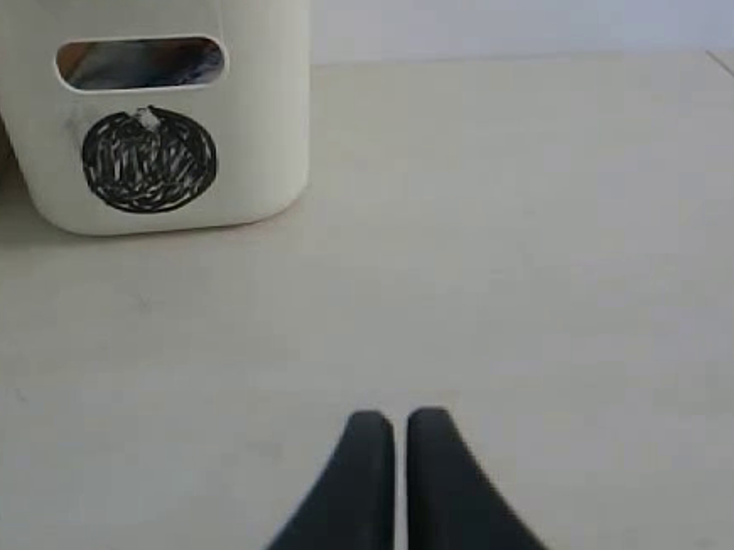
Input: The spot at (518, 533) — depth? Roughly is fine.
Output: 8 centimetres, roughly.
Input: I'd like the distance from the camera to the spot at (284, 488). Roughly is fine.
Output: 33 centimetres, roughly.
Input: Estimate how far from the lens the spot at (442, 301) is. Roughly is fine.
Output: The depth is 43 centimetres.
